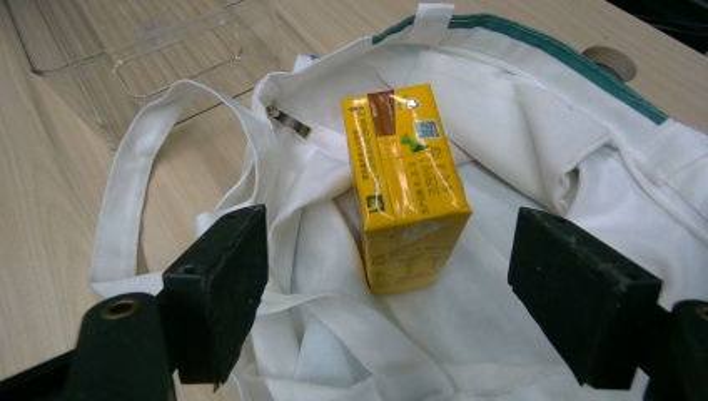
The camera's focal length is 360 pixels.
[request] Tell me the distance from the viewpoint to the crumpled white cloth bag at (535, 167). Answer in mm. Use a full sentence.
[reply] The distance from the camera to the crumpled white cloth bag at (535, 167) is 232 mm.
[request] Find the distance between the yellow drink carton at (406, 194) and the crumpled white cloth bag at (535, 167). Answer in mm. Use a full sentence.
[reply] The yellow drink carton at (406, 194) and the crumpled white cloth bag at (535, 167) are 138 mm apart.
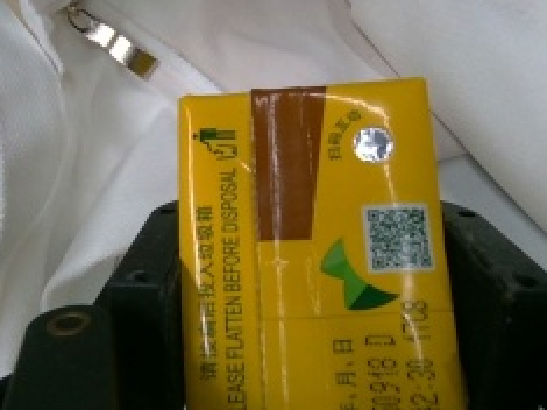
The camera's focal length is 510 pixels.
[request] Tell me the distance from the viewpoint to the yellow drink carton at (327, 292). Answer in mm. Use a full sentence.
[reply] The distance from the camera to the yellow drink carton at (327, 292) is 71 mm.
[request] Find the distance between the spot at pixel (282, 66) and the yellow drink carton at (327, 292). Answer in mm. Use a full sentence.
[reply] The spot at pixel (282, 66) and the yellow drink carton at (327, 292) are 122 mm apart.
